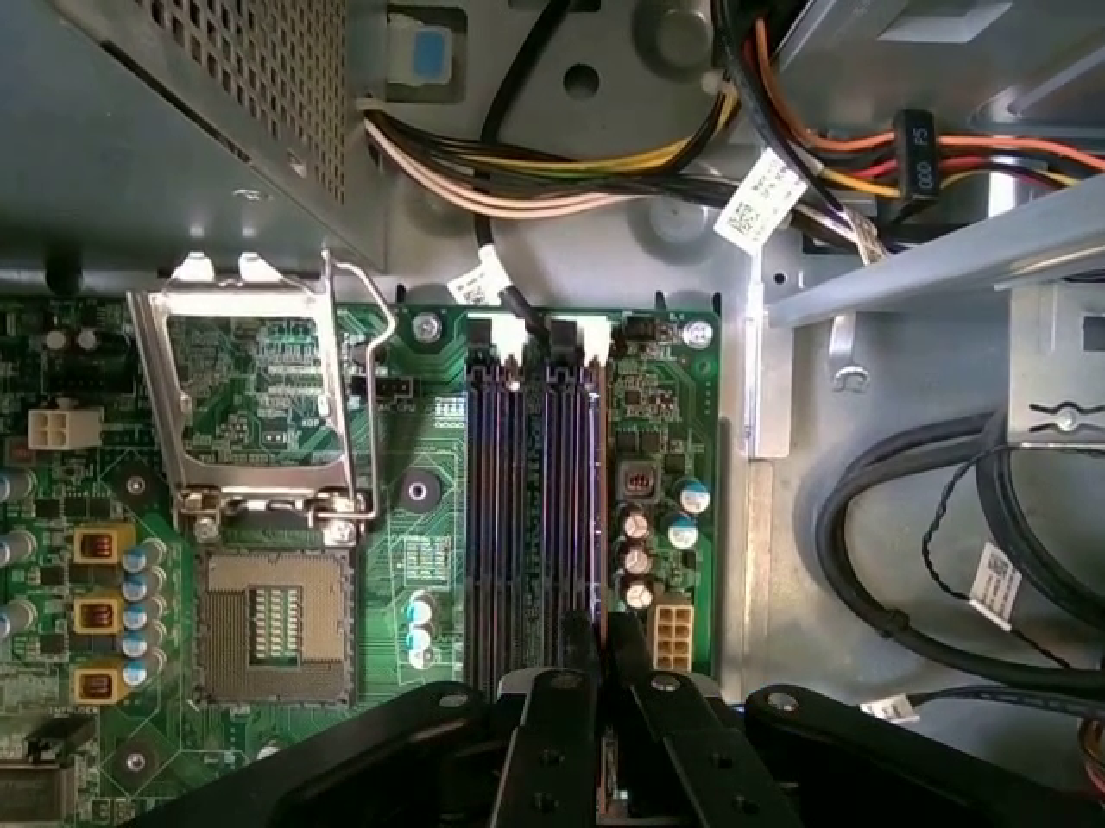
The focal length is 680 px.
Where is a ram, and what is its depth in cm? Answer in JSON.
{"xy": [599, 571], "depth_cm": 17.1}
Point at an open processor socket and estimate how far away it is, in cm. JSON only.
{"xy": [268, 630], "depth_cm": 18.2}
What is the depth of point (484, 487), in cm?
17.8
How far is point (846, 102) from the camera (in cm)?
15.7
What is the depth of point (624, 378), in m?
0.18
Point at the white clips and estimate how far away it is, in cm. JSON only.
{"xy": [591, 338], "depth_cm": 16.6}
